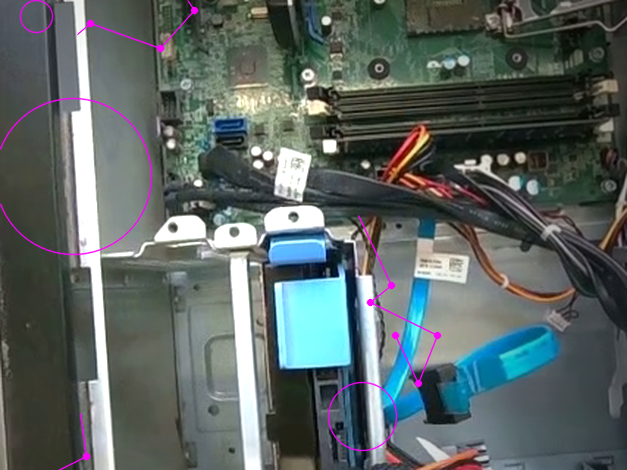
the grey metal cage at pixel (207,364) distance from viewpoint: 0.325 metres
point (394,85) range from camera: 0.320 metres
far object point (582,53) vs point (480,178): Point (582,53)
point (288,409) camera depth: 0.176 metres
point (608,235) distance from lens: 0.290 metres
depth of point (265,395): 0.177 metres
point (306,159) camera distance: 0.238 metres
